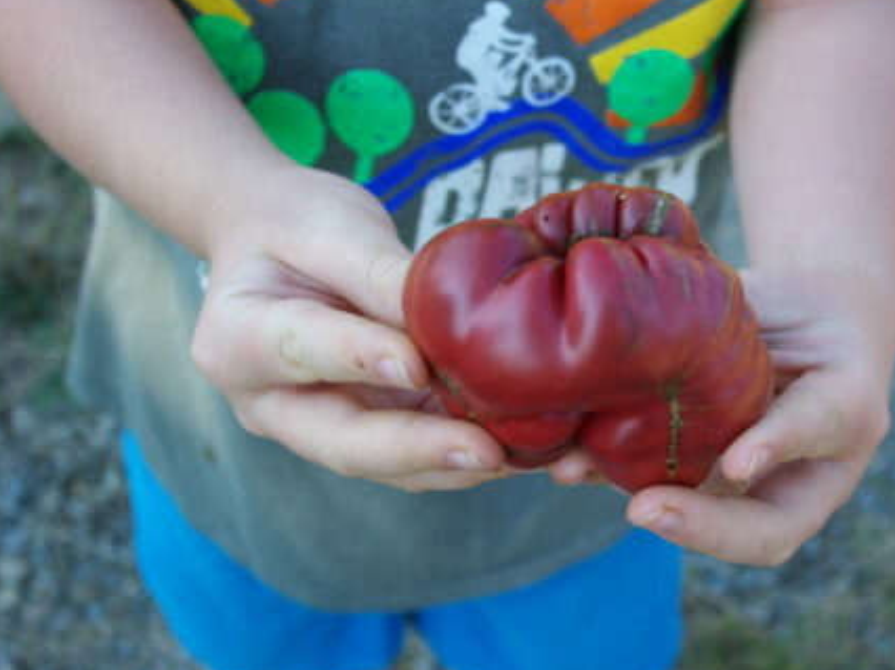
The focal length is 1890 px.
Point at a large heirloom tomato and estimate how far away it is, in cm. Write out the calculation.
Position in the image: (593, 335)
Edge pixels: (412, 271), (769, 398)
Size in pixels = sqrt((769 - 412)^2 + (398 - 271)^2) = 379 px
Real size ≈ 10.5 cm
Distance from the camera = focal length * real size / size in pixels = 1890 * 10.5 / 379 = 52.4 cm
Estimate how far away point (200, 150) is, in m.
0.59
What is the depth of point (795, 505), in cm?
58.3
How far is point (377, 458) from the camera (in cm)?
54.2
